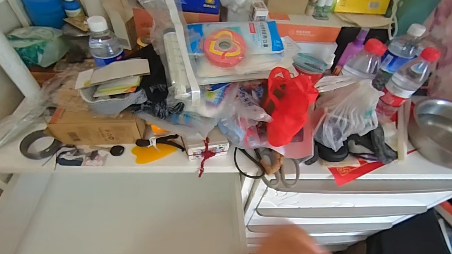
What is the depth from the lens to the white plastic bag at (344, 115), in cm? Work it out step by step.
Opposite edges: (337, 88), (337, 150)
Real span across the view ≈ 13.0 cm
Span in pixels = 150 − 88 = 62 px
Focal length ≈ 230 px
Depth = focal length × real span ÷ span in pixels = 230 × 13.0 ÷ 62 = 48.2 cm
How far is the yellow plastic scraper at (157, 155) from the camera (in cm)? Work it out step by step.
Opposite edges: (131, 153), (178, 149)
Real span across the view ≈ 10.3 cm
Span in pixels = √((178 − 131)² + (153 − 149)²) = 47 px
Depth = focal length × real span ÷ span in pixels = 230 × 10.3 ÷ 47 = 50.4 cm
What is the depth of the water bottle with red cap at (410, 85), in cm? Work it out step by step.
Opposite edges: (437, 48), (376, 112)
Real span across the view ≈ 21.7 cm
Span in pixels = √((437 − 376)² + (112 − 48)²) = 88 px
Depth = focal length × real span ÷ span in pixels = 230 × 21.7 ÷ 88 = 56.7 cm
